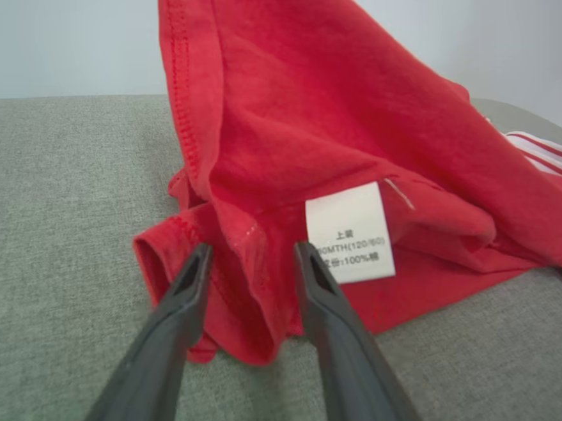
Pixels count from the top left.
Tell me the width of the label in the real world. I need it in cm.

Approx. 2.5 cm.

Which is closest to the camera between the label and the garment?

The label.

